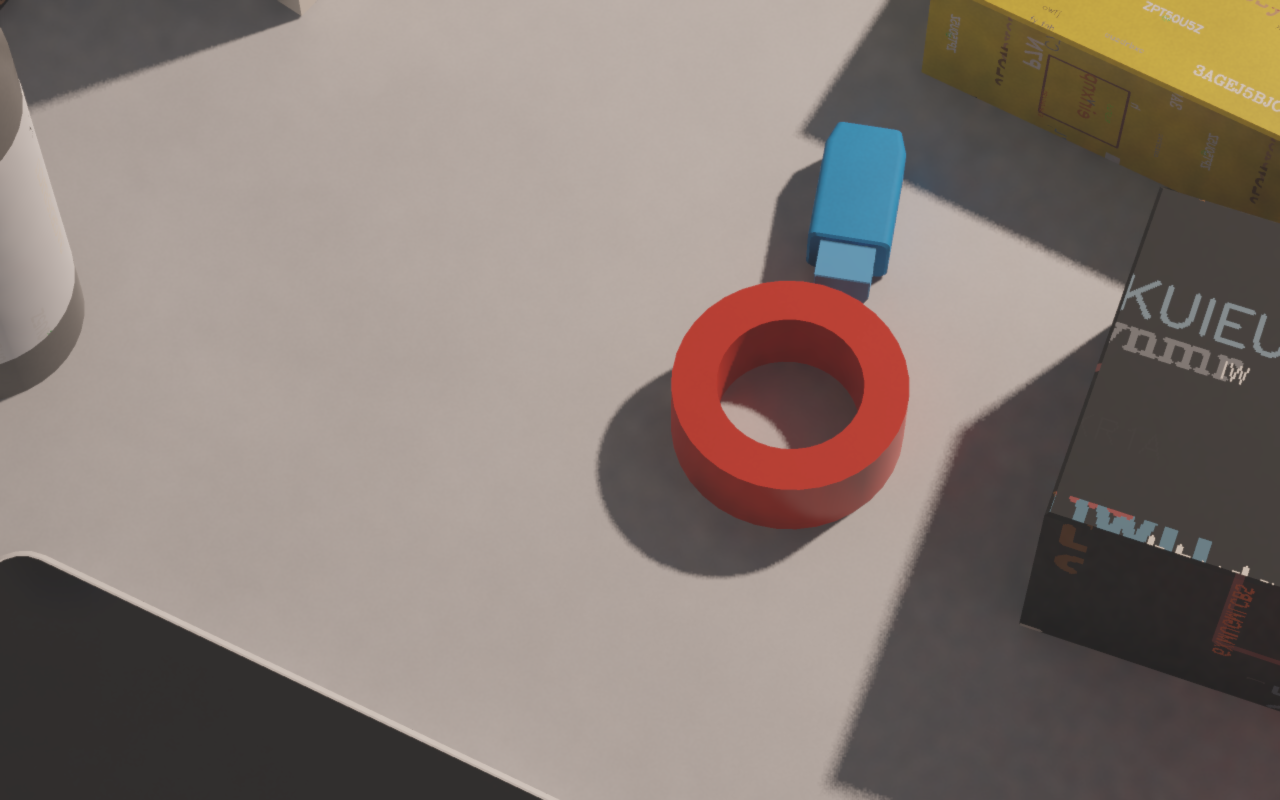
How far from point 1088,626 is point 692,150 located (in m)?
0.151

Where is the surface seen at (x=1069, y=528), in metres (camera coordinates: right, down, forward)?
(0.086, 0.026, 0.660)

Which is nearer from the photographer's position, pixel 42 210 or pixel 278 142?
pixel 42 210

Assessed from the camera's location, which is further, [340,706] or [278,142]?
[278,142]

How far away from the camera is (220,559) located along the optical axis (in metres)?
0.714

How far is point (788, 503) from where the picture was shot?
706mm

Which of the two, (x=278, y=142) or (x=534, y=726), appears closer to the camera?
(x=534, y=726)

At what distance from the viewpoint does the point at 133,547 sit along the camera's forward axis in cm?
71.5

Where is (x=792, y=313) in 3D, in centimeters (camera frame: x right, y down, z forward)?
(3.3, -1.9, 72.1)

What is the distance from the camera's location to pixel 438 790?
26.75 inches

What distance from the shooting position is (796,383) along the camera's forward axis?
0.734 m

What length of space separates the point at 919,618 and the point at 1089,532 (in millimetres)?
61

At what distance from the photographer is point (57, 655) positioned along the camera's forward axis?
0.694m

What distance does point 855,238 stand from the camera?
73.5cm

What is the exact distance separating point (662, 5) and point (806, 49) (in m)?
0.036

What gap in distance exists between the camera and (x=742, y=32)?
2.556 ft

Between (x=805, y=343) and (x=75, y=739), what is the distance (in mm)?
180
